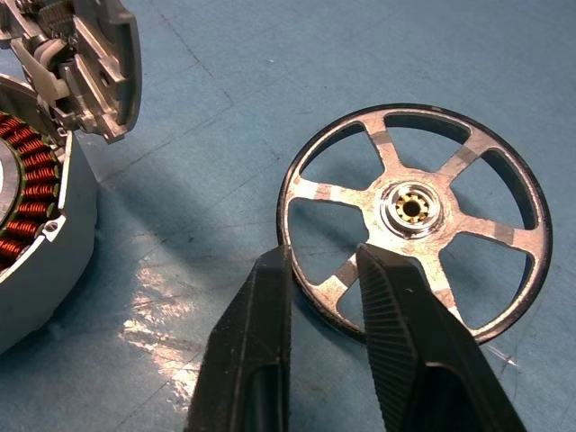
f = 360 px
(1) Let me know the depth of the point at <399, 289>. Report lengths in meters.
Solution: 0.074
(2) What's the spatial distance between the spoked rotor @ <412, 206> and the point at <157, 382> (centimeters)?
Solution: 9.4
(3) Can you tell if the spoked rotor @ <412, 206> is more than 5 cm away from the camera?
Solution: yes
